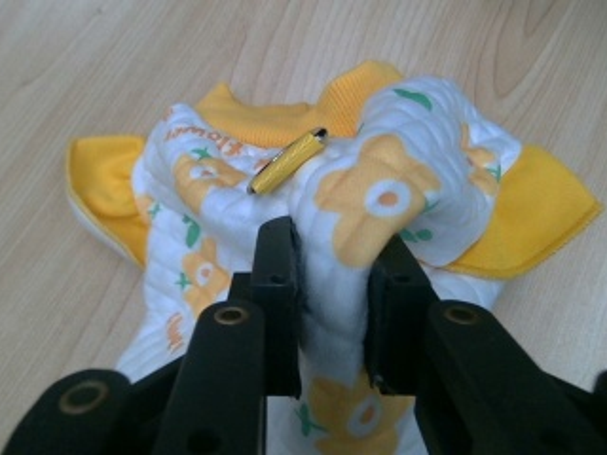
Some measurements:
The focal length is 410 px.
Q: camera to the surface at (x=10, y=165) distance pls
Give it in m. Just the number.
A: 0.197
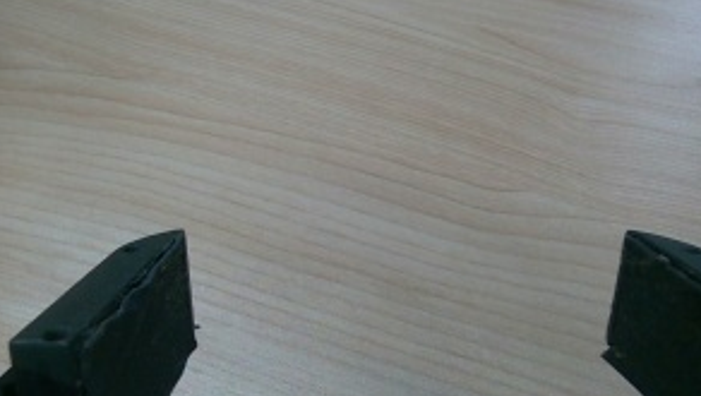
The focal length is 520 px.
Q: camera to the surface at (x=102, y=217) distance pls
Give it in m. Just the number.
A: 0.166
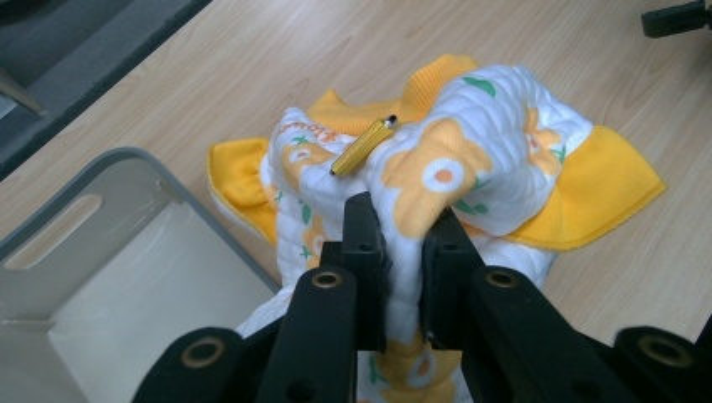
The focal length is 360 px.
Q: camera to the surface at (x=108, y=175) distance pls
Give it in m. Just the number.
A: 0.290
